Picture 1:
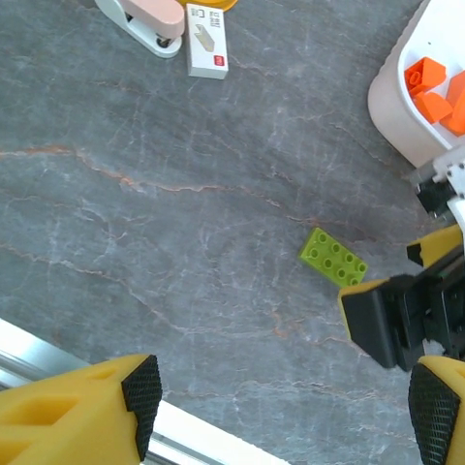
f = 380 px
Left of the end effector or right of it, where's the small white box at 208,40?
left
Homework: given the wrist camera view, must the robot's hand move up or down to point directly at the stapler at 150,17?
up
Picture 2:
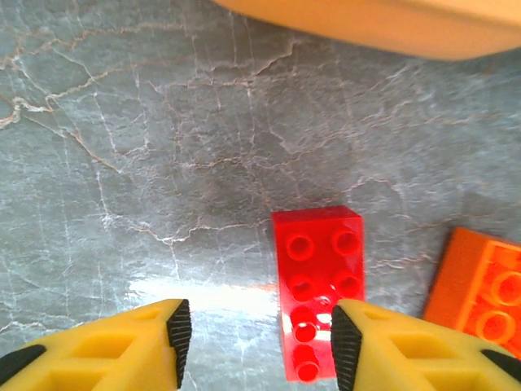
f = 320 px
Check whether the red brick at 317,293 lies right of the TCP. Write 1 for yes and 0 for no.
1
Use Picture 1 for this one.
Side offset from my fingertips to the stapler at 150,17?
left 98 mm
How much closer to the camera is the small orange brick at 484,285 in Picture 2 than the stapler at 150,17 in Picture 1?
155 mm
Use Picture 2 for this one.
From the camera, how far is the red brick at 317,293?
118 mm
